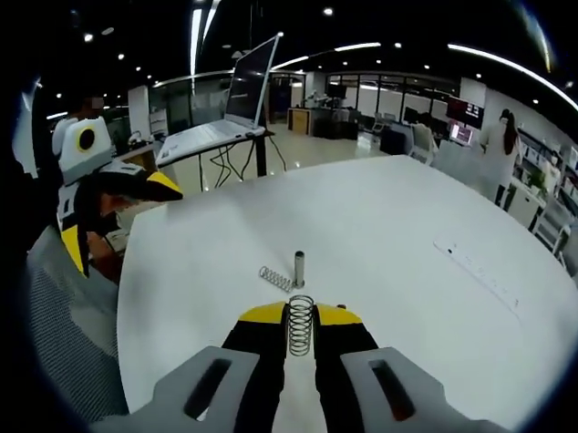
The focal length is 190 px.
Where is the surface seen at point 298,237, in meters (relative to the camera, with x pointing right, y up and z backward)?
(0.017, -0.037, -0.336)

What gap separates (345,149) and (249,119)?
12.897ft

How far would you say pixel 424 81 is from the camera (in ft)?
11.20

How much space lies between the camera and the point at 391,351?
0.172 feet

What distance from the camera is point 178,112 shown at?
4.73 metres

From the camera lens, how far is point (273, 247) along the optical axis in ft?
1.04

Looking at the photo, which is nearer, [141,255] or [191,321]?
[191,321]

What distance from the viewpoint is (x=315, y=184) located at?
516 mm

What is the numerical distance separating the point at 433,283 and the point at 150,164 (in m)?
2.23

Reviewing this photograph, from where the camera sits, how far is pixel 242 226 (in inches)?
14.34

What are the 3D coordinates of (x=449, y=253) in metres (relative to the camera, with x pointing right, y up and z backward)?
(0.322, -0.073, -0.283)

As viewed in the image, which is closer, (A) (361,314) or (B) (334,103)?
(A) (361,314)

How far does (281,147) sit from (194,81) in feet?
12.98

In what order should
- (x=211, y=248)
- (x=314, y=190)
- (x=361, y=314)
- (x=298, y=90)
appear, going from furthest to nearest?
(x=298, y=90) > (x=314, y=190) > (x=211, y=248) > (x=361, y=314)

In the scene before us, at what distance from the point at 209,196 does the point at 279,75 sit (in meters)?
6.23

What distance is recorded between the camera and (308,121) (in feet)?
15.42

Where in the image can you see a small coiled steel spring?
(300, 324)

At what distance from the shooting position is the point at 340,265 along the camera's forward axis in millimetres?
281
